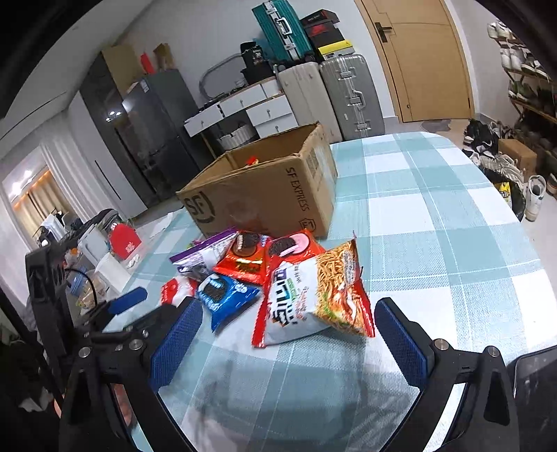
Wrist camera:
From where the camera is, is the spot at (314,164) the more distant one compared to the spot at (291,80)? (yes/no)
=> no
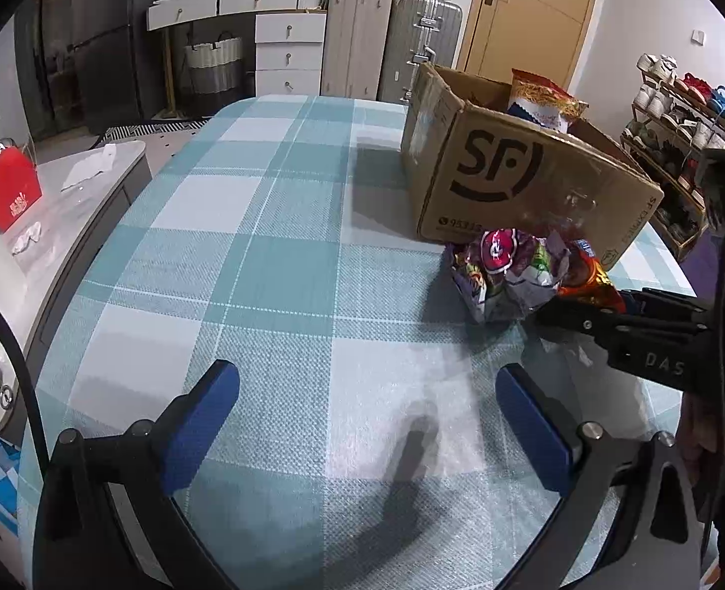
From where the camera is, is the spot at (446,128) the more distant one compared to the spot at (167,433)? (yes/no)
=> yes
